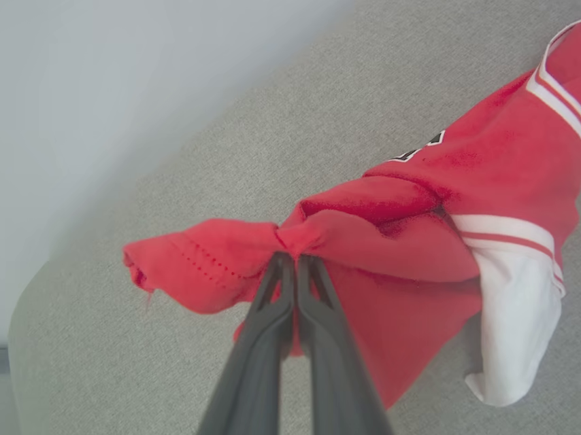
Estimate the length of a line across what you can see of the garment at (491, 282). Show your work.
Real span ≈ 15.2 cm
Edge pixels: (423, 146), (536, 372)
Span in the image = √((536 − 423)² + (372 − 146)²) = 253 px
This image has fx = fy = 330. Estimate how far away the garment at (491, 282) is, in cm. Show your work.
Depth = focal length × real span ÷ span in the image = 330 × 15.2 ÷ 253 = 19.8 cm
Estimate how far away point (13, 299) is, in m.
0.630
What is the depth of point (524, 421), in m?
0.213
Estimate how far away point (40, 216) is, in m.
0.531
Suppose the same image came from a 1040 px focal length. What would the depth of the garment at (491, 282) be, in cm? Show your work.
Depth = focal length × real span ÷ span in the image = 1040 × 15.2 ÷ 253 = 62.5 cm
